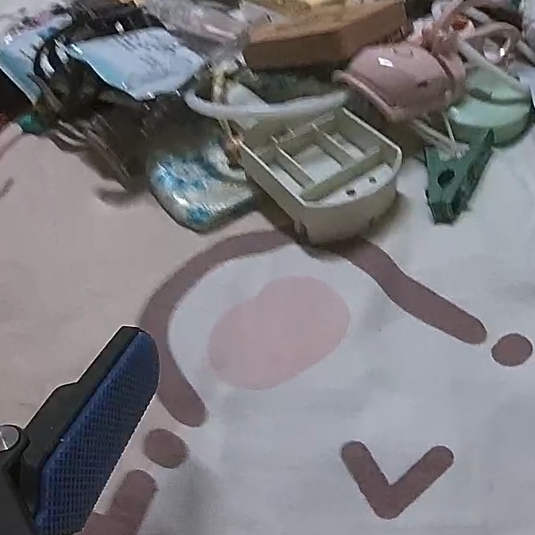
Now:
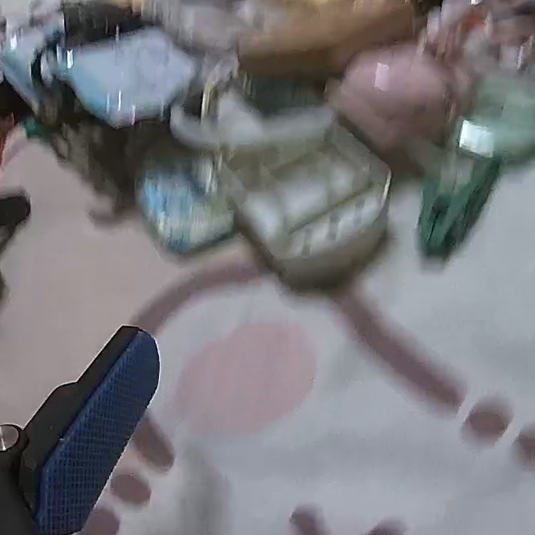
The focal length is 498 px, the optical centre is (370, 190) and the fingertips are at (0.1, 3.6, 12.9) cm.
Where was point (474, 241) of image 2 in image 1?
[478, 203]
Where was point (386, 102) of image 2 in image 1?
[391, 87]
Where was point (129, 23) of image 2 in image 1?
[131, 19]
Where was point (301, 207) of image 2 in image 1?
[318, 180]
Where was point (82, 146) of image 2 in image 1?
[84, 136]
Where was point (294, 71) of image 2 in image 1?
[297, 65]
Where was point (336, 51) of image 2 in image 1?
[343, 43]
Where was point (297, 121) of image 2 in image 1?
[307, 106]
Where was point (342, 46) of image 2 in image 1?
[348, 39]
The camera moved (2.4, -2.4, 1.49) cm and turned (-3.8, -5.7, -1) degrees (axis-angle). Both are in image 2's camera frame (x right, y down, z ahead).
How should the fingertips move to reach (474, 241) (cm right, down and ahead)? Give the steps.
Match in image 1: (478, 203)
Lens distortion: small
Corrected for the turn = (478, 203) rotated by (3.8, 5.7, 1) degrees = (531, 172)
Disparity in y = 172 − 241 = -69 px
Pixels from centre = 172 − 190 = -18 px
Depth = (focal length × move down − pixels from centre × move ahead) ÷ disparity = (498 × (-2.4) − (-18) × 1.49) ÷ (-69) = (-1195.2 − (-26.82)) ÷ (-69) = -1168.38 ÷ (-69) = 16.9 cm
Right of the camera = (x − centre x) × depth ÷ focal length = (474 − 370) × 16.9 ÷ 498 = 3.5 cm
Down from the camera = (y − centre y) × depth ÷ focal length = (241 − 190) × 16.9 ÷ 498 = 1.7 cm
Offset = (right, down, depth) − fingertips = (3.5, 1.7, 16.9) − (0.1, 3.6, 12.9) = (3.4, -1.9, 4.0) cm
Between the fingers? no
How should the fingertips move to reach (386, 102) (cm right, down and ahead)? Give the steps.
Match in image 1: (391, 87)
Lens distortion: small
Corrected for the turn = (391, 87) rotated by (3.8, 5.7, 1) degrees = (444, 52)
Disparity in x = 444 − 386 = 58 px
Pixels from centre = 444 − 370 = 74 px
Depth = (focal length × move right − pixels from centre × move ahead) ÷ disparity = (498 × 2.4 − 74 × 1.49) ÷ 58 = (1195.2 − 110.26) ÷ 58 = 1084.94 ÷ 58 = 18.7 cm
Right of the camera = (x − centre x) × depth ÷ focal length = (386 − 370) × 18.7 ÷ 498 = 0.6 cm
Down from the camera = (y − centre y) × depth ÷ focal length = (102 − 190) × 18.7 ÷ 498 = -3.3 cm
Offset = (right, down, depth) − fingertips = (0.6, -3.3, 18.7) − (0.1, 3.6, 12.9) = (0.5, -6.9, 5.8) cm
Between the fingers? no
